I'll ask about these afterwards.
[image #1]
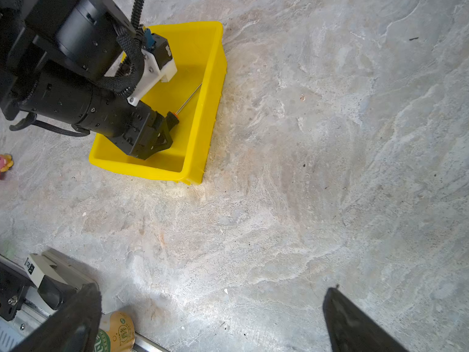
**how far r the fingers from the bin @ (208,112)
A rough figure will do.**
approx. 0.27 m

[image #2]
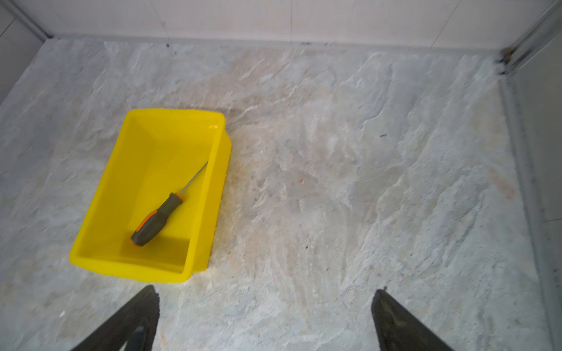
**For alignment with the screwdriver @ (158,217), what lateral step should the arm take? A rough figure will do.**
left: 0.19 m

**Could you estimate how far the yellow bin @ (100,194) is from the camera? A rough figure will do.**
approx. 0.30 m

